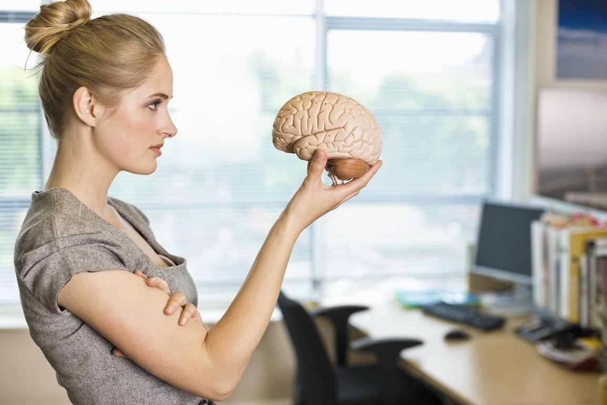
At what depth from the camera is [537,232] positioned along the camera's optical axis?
2.72 m

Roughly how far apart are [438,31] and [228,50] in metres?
1.15

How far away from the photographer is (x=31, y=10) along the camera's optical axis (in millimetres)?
3127

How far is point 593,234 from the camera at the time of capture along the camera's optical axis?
2.47 metres

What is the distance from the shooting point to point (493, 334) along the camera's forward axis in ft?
8.77

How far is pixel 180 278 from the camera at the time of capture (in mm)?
1260

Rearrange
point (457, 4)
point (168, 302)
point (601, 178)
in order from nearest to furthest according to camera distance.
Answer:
point (168, 302)
point (601, 178)
point (457, 4)

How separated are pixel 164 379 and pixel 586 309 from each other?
1958 millimetres

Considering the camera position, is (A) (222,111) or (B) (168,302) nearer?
(B) (168,302)

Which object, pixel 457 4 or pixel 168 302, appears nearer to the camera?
pixel 168 302

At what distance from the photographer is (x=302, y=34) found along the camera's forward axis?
3.33m

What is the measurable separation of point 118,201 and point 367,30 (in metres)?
2.30

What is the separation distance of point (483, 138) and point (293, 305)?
68.2 inches

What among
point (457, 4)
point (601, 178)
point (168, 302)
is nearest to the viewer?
point (168, 302)

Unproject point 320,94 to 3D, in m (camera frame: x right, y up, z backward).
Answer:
(0.03, 0.22, -1.27)

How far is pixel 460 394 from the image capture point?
2.04m

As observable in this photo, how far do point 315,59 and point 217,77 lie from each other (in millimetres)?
528

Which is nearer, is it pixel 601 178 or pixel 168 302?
pixel 168 302

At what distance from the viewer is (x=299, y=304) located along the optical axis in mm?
2365

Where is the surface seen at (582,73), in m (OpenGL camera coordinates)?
(1.44, 0.66, -3.22)

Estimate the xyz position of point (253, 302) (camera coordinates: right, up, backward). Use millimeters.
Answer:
(-83, -167, -1052)

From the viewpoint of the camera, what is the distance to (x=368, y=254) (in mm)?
3495

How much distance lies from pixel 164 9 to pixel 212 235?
1.19 meters
